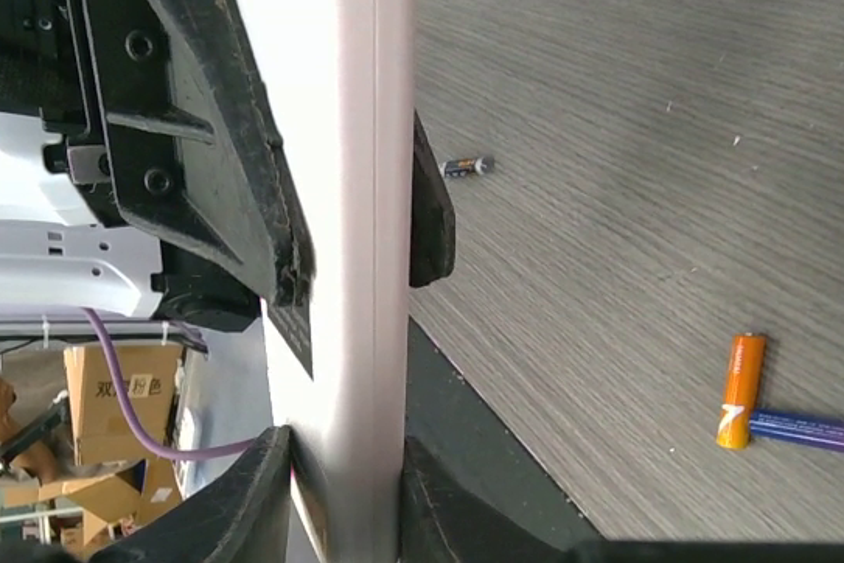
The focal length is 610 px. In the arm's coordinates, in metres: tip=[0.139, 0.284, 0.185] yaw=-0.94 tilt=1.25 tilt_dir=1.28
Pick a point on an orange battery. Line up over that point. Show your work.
Orange battery: at (748, 347)
Where the gripper would land: (721, 413)
Gap right in the picture ≈ 0.010 m
Gap up in the picture ≈ 0.025 m
Picture right, in the arm's axes = (cos(yaw), sin(yaw)) = (cos(-0.94), sin(-0.94)) = (0.590, -0.808)
Picture up, in the arm's axes = (-sin(yaw), cos(yaw)) = (0.808, 0.590)
Move = gap right * picture right + gap up * picture up = 0.010 * (0.590, -0.808) + 0.025 * (0.808, 0.590) = (0.026, 0.007) m
Target = tip + move = (0.139, 0.284) + (0.026, 0.007) = (0.165, 0.291) m
Distance to move = sqrt(0.026^2 + 0.007^2) = 0.027 m
Already lined up (within 0.02 m)? 0.027 >= 0.02, so no
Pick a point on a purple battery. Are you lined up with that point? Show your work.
Purple battery: at (793, 428)
Where the gripper would land: (721, 413)
Gap right in the picture ≈ 0.024 m
Gap up in the picture ≈ -0.003 m
Picture right, in the arm's axes = (cos(yaw), sin(yaw)) = (cos(-0.94), sin(-0.94)) = (0.590, -0.808)
Picture up, in the arm's axes = (-sin(yaw), cos(yaw)) = (0.808, 0.590)
Move = gap right * picture right + gap up * picture up = 0.024 * (0.590, -0.808) + (-0.003) * (0.808, 0.590) = (0.012, -0.021) m
Target = tip + move = (0.139, 0.284) + (0.012, -0.021) = (0.151, 0.263) m
Distance to move = sqrt(0.012^2 + (-0.021)^2) = 0.024 m
Lined up (within 0.02 m)? 0.024 >= 0.02, so no
